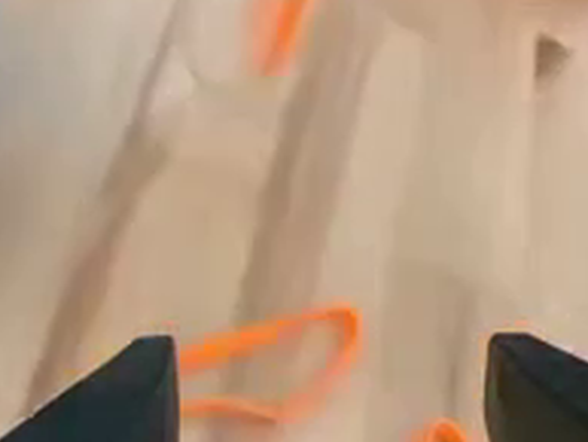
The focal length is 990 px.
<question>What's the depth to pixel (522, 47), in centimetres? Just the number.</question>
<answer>40.3</answer>
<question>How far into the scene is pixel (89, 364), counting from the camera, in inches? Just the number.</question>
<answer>10.4</answer>
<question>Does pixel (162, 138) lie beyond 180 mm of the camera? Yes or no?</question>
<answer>Yes</answer>
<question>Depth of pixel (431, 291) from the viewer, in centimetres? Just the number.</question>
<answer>32.2</answer>
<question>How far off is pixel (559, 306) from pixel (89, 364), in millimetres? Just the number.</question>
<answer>164</answer>
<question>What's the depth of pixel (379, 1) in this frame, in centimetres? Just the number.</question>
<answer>38.4</answer>
